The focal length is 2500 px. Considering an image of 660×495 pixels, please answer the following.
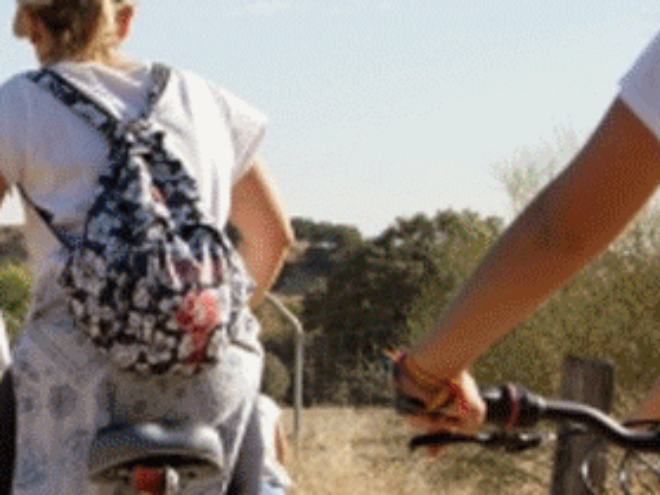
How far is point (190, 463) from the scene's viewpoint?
456 centimetres

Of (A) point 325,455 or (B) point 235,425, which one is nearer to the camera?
(B) point 235,425

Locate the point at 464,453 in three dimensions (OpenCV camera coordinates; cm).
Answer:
(88, 135, 1650)

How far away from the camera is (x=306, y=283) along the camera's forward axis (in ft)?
228

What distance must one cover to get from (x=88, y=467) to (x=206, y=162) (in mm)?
639

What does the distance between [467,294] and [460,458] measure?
45.5 feet

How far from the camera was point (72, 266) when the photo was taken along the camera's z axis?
452cm

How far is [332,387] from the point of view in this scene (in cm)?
3776

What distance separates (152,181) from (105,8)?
43 centimetres

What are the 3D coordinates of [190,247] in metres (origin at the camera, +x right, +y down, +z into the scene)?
(-0.25, 0.00, 4.53)

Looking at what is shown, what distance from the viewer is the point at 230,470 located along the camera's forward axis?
4695 mm

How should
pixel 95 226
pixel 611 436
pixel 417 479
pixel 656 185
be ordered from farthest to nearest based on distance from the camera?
pixel 417 479, pixel 95 226, pixel 611 436, pixel 656 185

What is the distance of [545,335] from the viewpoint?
17.4 metres

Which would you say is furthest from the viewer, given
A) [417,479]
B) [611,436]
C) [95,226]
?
[417,479]

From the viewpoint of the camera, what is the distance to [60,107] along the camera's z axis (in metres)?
4.67

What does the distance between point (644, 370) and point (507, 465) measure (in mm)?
1667

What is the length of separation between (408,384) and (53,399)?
167 cm

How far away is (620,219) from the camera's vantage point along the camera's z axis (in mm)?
2730

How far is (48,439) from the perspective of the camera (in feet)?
15.1

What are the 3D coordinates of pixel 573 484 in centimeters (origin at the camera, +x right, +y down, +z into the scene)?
(99, 96, 1019)

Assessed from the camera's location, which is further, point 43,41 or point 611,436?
point 43,41

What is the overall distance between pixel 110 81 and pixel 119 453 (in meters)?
0.74

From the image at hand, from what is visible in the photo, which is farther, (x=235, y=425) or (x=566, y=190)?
(x=235, y=425)
